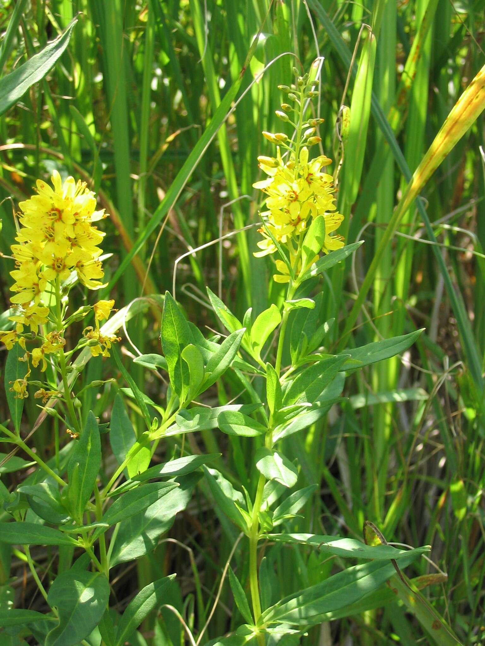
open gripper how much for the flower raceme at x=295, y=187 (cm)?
About 3.7 cm

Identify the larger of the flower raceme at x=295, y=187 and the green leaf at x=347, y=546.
The flower raceme

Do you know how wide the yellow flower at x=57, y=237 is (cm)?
About 3.6 cm

